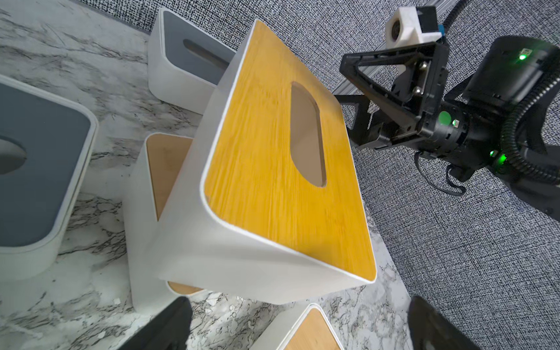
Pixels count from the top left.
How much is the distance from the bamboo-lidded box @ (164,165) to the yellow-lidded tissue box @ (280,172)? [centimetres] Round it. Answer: Best guess: 11 cm.
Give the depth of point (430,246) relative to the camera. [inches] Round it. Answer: Roughly 24 in.
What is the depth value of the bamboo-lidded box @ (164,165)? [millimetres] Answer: The bamboo-lidded box @ (164,165) sits about 184 mm away.
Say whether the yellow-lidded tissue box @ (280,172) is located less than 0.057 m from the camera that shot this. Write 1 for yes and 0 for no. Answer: 0
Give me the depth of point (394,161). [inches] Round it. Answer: 26 in, roughly.
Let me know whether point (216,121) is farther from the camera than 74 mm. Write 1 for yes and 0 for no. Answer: 1
